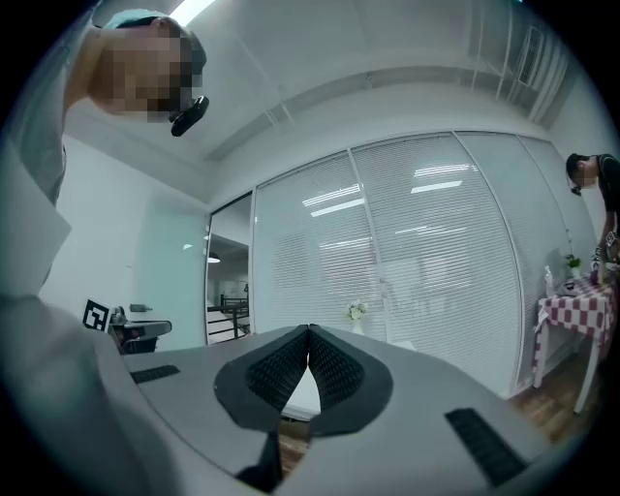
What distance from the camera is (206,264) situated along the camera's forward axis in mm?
1782

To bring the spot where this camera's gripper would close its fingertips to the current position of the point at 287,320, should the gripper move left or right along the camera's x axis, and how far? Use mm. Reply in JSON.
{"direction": "left", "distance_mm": 176}

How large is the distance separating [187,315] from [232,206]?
1.546 meters

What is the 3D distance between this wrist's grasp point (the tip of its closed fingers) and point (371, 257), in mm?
979

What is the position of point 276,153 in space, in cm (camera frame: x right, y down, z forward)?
(-42.8, -123.9, 165.0)

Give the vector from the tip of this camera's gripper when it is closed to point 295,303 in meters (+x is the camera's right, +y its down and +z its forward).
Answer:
(-0.104, 0.373, 1.009)

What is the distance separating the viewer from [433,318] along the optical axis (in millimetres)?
721

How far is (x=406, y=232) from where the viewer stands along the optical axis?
915 millimetres

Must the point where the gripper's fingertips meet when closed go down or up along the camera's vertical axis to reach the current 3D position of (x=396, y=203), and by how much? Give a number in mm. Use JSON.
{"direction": "up", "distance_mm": 403}

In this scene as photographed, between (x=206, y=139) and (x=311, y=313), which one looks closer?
(x=311, y=313)

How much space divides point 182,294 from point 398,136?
292.1cm

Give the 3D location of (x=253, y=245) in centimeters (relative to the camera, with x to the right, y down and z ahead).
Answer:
(-57.9, -4.5, 143.7)

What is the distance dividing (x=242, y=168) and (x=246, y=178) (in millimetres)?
317

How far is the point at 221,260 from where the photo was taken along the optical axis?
2.085m

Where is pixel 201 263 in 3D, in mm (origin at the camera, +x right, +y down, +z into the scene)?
(-1488, 178, 1723)

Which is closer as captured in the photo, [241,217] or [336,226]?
[336,226]

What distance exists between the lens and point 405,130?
3.441 ft

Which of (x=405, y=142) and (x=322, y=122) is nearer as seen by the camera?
(x=405, y=142)

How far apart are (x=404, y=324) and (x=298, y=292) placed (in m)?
0.790

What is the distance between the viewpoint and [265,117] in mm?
1804

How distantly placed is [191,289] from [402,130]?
2.984 metres

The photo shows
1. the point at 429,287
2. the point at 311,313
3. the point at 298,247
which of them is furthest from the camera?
the point at 298,247

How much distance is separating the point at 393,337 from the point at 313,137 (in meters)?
2.090

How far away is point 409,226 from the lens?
36.07 inches

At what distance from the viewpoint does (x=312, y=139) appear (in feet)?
4.826

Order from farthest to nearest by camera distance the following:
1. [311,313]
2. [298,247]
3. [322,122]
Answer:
[322,122]
[298,247]
[311,313]

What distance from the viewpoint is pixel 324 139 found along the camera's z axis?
1403mm
